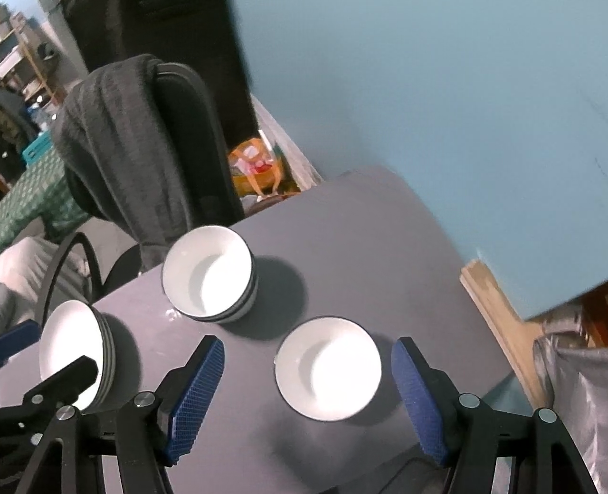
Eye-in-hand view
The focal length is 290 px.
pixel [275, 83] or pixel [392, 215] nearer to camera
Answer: pixel [392, 215]
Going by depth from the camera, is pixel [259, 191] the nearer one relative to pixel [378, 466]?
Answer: nope
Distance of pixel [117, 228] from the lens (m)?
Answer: 1.204m
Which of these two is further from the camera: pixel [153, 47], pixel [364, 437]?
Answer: pixel [153, 47]
